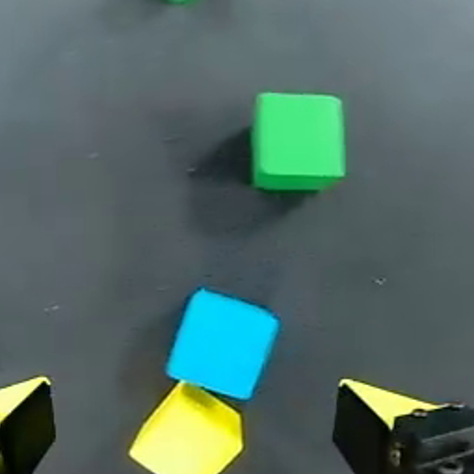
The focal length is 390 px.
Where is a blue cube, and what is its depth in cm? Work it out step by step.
Location: (225, 335)
Edge pixels: (208, 389), (238, 299)
Span in pixels = √((238 − 208)² + (389 − 299)²) = 95 px
True span ≈ 3.2 cm
Depth = focal length × true span ÷ span in pixels = 390 × 3.2 ÷ 95 = 13.1 cm
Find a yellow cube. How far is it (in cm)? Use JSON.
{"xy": [188, 439], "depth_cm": 12.4}
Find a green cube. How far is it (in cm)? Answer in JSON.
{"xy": [296, 127], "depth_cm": 12.7}
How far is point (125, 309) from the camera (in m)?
0.16
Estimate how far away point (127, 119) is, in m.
0.16
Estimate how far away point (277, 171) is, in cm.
12.7
